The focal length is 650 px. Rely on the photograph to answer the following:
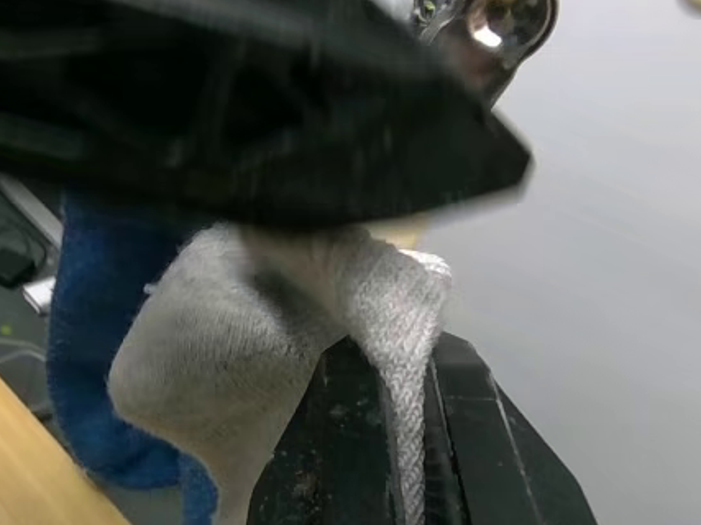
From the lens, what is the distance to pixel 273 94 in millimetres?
66

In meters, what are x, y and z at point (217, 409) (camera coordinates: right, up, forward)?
(-0.022, -0.024, 0.104)

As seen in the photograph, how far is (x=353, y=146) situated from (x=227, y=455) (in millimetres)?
62

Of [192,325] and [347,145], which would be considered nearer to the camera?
[347,145]

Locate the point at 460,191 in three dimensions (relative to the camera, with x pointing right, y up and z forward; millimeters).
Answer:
(13, 9, 80)

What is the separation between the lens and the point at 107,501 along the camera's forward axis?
0.254 metres

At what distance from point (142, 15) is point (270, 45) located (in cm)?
1.2

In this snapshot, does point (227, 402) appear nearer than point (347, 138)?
No

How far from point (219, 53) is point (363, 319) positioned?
0.035 metres

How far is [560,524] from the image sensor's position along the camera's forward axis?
60 mm

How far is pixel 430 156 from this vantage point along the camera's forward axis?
0.248ft

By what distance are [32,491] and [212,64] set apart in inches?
9.64

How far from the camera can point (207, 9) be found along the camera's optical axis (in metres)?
0.061

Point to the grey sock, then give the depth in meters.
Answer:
(286, 333), 0.095 meters

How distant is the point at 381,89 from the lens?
6.9cm

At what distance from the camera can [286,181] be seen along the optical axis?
72 mm

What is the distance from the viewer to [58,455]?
0.265 metres
